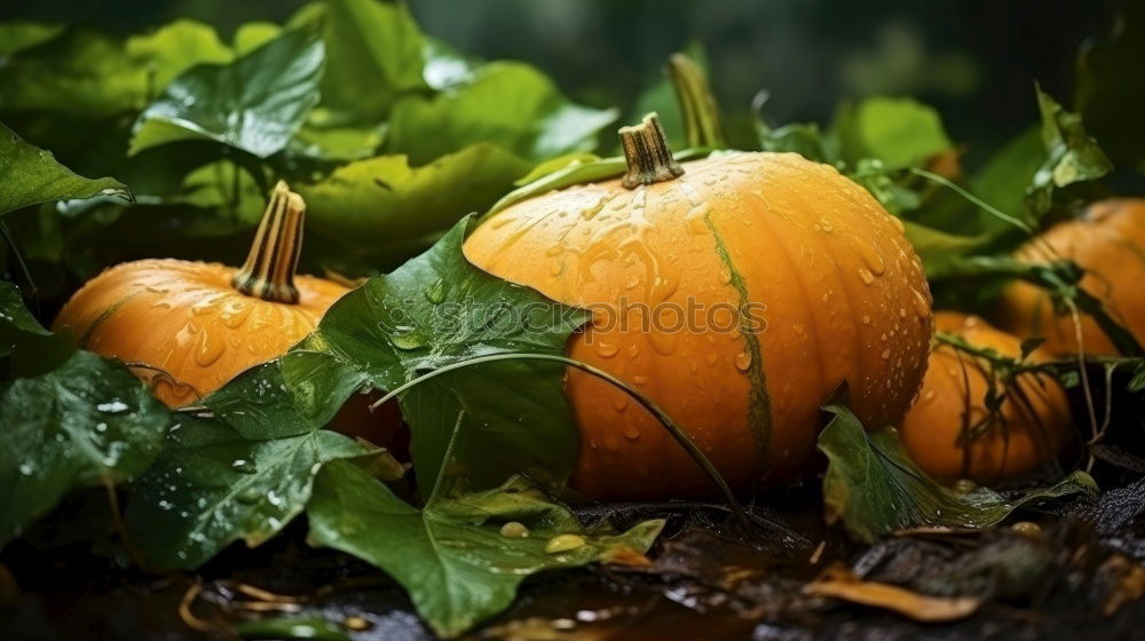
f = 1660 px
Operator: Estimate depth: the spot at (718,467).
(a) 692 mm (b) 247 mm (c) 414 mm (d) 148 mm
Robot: (a)
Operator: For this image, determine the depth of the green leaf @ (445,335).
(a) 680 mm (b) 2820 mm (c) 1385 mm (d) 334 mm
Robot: (a)
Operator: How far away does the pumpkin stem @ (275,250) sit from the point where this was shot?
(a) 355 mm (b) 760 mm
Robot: (b)
